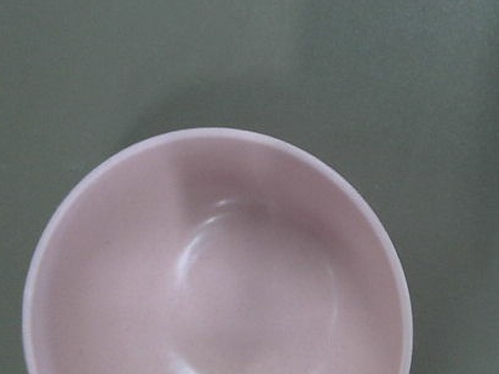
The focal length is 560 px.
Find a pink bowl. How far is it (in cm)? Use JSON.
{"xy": [219, 316], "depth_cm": 24.3}
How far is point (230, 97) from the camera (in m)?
0.24
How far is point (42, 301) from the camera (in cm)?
20.5
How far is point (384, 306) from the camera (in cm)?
20.1
